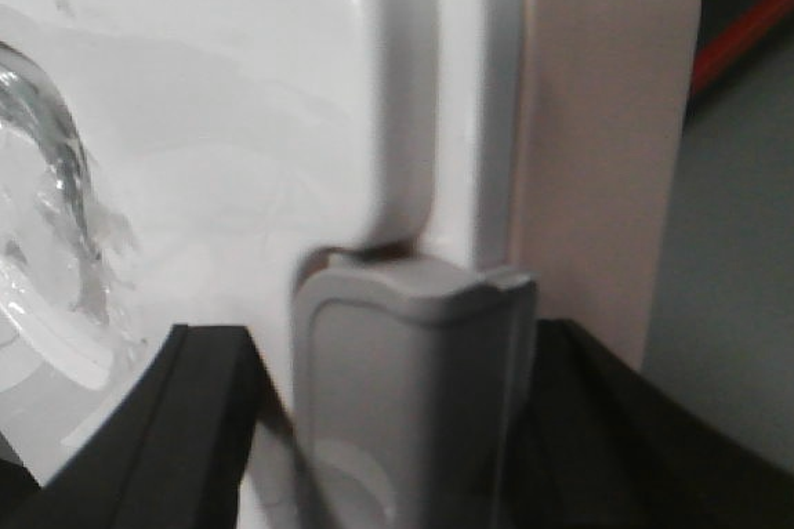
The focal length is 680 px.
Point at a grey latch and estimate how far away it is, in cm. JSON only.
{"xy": [414, 345], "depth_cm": 8.1}
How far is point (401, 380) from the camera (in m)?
0.08
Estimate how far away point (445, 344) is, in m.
0.08
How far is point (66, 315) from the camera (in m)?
0.19
